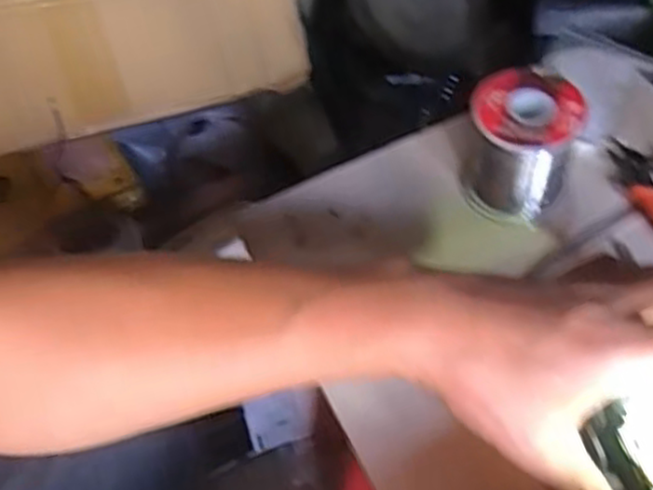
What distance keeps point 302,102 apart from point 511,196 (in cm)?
52.5

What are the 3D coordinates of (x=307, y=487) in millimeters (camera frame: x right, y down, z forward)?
(-21, 275, 812)

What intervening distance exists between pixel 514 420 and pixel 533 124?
172 millimetres

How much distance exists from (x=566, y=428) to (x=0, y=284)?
255 mm

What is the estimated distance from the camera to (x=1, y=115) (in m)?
0.63

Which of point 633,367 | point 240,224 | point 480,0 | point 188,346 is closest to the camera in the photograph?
point 633,367

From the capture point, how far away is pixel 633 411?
33.3 centimetres

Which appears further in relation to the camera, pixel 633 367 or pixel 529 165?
pixel 529 165

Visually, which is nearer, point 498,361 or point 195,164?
point 498,361

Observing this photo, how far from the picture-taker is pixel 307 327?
31.2cm

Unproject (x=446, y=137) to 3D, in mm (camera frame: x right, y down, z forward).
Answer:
(80, -71, 472)

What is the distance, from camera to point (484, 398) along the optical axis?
298 millimetres

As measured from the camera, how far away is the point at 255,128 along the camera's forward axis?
916mm

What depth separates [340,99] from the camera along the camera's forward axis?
3.112 feet

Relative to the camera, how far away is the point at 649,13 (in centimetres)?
76.0

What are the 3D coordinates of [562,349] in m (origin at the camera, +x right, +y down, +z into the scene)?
(0.097, 0.043, 0.290)

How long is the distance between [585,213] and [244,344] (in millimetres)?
235

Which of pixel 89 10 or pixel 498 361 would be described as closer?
pixel 498 361

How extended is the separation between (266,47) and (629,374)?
0.51m

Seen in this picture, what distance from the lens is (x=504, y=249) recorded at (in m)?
0.43

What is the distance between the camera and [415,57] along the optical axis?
0.91 m

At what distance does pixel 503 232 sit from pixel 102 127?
409 millimetres

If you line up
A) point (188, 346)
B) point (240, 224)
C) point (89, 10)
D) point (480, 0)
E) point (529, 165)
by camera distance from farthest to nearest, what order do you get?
point (480, 0) > point (89, 10) > point (240, 224) > point (529, 165) > point (188, 346)
